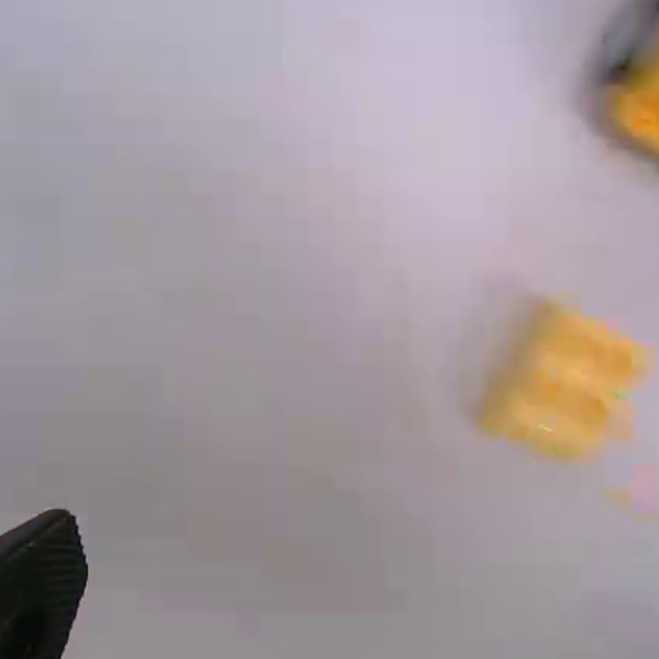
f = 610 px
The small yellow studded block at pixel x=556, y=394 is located 10.8 centimeters from the end effector's fingertips.
